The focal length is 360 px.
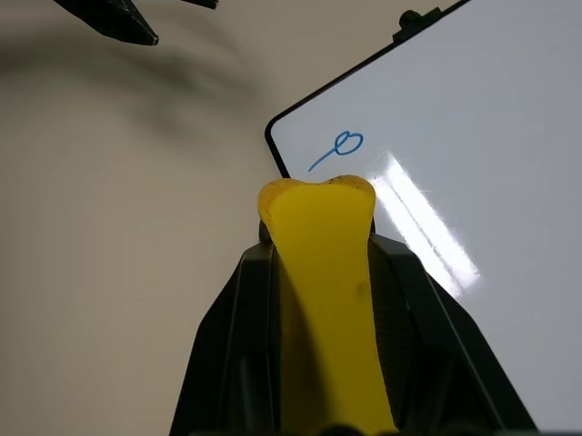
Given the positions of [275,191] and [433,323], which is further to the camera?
[275,191]

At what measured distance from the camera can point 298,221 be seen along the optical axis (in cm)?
10.0

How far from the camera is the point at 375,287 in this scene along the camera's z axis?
8.9 centimetres

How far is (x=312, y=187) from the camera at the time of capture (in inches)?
4.13

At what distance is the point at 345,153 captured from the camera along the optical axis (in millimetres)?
200

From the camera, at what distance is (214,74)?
28.0 centimetres

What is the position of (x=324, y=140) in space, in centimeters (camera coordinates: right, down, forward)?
(2.2, -4.5, 21.0)

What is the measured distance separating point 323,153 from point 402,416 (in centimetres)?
15.6

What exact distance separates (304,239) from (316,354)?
0.097 ft

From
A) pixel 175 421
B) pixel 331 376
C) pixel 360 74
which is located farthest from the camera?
pixel 360 74

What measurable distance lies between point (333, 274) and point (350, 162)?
116 mm

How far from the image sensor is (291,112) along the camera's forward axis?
231 millimetres

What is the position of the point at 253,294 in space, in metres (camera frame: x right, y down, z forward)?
(-0.007, 0.016, 0.072)

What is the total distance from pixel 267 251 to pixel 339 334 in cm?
2.7

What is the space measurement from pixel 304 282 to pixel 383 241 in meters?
0.02

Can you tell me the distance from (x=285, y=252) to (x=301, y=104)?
0.521 ft

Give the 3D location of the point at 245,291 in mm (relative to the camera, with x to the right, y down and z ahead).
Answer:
(-8, 15, 73)

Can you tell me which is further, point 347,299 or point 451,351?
point 347,299

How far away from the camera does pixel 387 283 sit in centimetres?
7.9

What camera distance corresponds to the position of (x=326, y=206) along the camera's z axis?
10.2 cm

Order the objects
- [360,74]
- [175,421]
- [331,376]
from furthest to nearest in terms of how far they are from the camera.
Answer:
[360,74] > [331,376] > [175,421]

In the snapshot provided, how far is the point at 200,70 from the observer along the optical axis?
0.28 meters

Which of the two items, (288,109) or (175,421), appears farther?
(288,109)
